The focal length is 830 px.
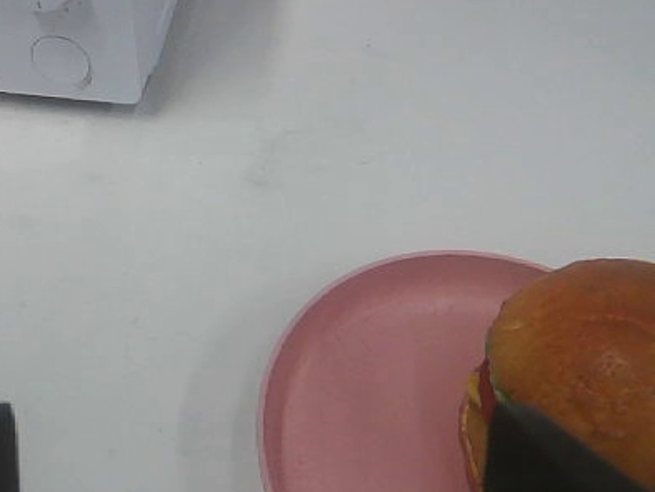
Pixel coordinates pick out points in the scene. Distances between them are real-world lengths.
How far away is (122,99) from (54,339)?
0.173 m

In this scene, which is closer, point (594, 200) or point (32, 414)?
point (32, 414)

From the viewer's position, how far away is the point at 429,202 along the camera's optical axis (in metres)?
0.502

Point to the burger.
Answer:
(630,376)

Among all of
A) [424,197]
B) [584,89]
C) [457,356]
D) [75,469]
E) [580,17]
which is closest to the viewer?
[75,469]

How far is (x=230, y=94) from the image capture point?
1.825ft

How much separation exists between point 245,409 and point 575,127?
30.3cm

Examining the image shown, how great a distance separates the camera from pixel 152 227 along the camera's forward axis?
0.469 m

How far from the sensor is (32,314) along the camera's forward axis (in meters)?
0.421

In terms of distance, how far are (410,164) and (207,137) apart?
0.424ft

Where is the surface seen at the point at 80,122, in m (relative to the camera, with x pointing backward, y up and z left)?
(-0.525, 0.080, 0.159)

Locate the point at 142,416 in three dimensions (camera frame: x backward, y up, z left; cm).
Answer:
(-38.8, -8.0, 8.7)

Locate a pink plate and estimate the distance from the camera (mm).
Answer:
[364, 426], 391 mm

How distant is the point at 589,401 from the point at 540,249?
21.0 cm

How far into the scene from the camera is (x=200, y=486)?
0.368 metres

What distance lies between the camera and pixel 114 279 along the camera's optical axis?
44.1 cm

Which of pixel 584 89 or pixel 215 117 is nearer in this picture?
pixel 215 117

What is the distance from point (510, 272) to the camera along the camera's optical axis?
43.7 cm

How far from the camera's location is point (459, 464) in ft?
1.265
